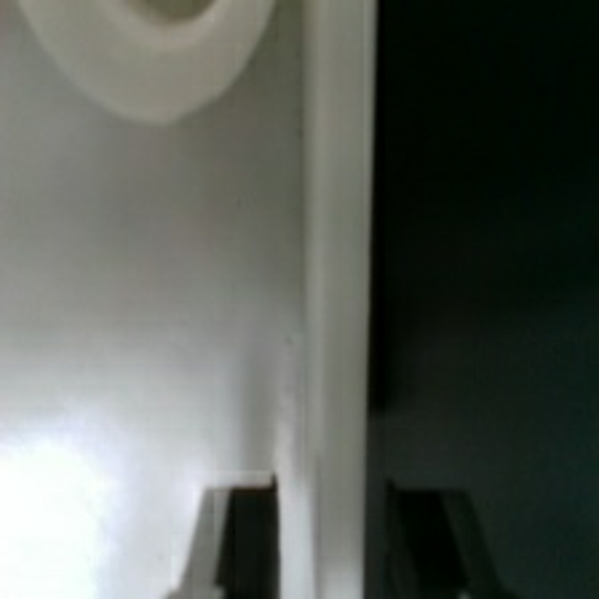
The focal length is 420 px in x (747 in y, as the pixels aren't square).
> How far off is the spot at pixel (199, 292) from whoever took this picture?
3.6 inches
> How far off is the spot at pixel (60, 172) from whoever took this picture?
3.2 inches
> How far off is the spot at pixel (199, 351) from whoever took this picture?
3.7 inches
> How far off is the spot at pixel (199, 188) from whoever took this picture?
3.4 inches
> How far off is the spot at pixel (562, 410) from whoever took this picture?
4.3 inches
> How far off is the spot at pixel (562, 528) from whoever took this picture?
4.6 inches
